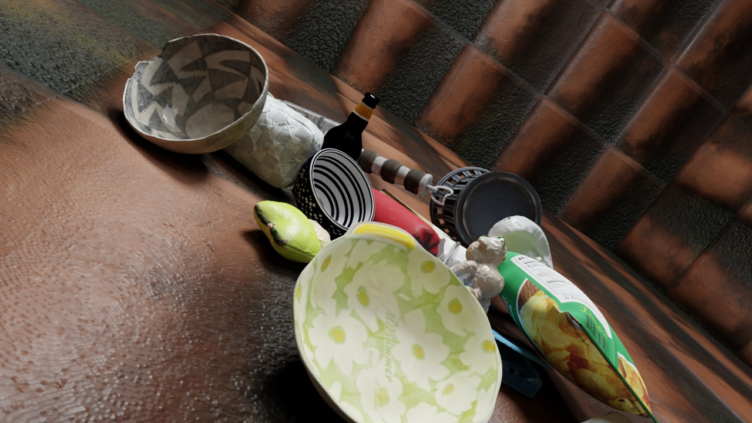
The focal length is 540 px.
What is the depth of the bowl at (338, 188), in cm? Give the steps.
Edges: (309, 157), (372, 221)
Physical size parallel to the image plane ≈ 12.1 cm
Size in pixels = √((372 - 309)² + (221 - 157)²) = 90 px
Distance = focal length · physical size / size in pixels = 540 · 12.1 / 90 = 72.6 cm
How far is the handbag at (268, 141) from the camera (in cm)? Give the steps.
Edges: (301, 113), (254, 174)
Physical size parallel to the image plane ≈ 11.2 cm
Size in pixels = √((301 - 254)² + (174 - 113)²) = 77 px
Distance = focal length · physical size / size in pixels = 540 · 11.2 / 77 = 78.5 cm
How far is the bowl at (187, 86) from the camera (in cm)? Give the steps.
Edges: (122, 94), (268, 93)
Physical size parallel to the image plane ≈ 18.4 cm
Size in pixels = √((268 - 122)² + (94 - 93)²) = 146 px
Distance = focal length · physical size / size in pixels = 540 · 18.4 / 146 = 68.1 cm
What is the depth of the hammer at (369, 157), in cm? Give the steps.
Edges: (284, 102), (453, 193)
Physical size parallel to the image plane ≈ 32.1 cm
Size in pixels = √((453 - 284)² + (193 - 102)²) = 192 px
Distance = focal length · physical size / size in pixels = 540 · 32.1 / 192 = 90.3 cm
